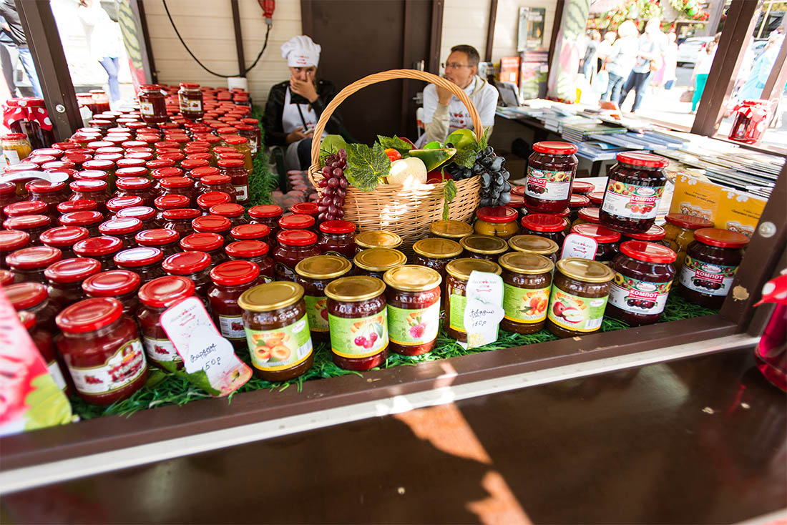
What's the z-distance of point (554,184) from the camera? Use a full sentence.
Seen from the camera, point (554,184) lies at a depth of 1.049 m.

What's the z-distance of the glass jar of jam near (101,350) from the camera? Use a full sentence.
Seen from the camera, the glass jar of jam near (101,350) lies at a depth of 0.682 m.

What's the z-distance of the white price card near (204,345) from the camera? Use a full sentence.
Seen from the camera, the white price card near (204,345) lies at a depth of 0.737 m.

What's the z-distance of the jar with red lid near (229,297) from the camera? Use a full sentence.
Seen from the camera, the jar with red lid near (229,297) lies at a depth of 0.784 m.

